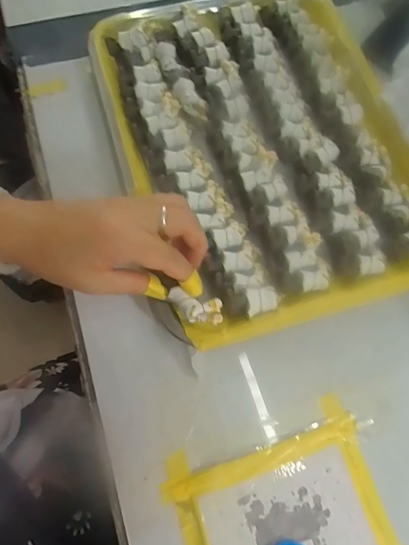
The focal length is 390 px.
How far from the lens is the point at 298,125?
13.81 inches

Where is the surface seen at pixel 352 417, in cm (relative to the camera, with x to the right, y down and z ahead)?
(11.0, 10.7, 28.3)

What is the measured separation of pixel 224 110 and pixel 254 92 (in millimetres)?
35

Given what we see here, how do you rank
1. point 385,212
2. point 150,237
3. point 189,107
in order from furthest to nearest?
point 189,107
point 385,212
point 150,237

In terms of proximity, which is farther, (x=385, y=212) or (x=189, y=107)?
(x=189, y=107)

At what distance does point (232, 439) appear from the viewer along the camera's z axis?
0.277 metres

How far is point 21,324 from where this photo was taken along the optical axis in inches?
45.11

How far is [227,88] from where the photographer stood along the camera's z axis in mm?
366

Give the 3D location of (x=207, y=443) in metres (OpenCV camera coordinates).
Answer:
(0.003, 0.122, 0.277)

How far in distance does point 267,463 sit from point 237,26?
0.396 metres

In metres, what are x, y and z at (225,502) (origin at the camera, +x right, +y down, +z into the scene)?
(0.014, 0.156, 0.264)

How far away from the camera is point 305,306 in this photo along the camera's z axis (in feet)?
0.966

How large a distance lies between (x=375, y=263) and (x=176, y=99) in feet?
0.757

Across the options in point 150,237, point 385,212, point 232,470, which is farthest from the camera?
point 385,212

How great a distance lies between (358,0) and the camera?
0.441m

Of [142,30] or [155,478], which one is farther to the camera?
[142,30]

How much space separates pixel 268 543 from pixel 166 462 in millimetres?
86

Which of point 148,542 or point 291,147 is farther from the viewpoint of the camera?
point 291,147

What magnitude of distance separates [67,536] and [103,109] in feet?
1.201

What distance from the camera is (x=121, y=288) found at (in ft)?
0.875

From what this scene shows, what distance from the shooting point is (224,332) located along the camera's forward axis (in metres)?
0.286

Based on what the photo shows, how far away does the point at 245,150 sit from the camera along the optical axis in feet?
1.130

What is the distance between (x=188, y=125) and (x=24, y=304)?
3.099 ft
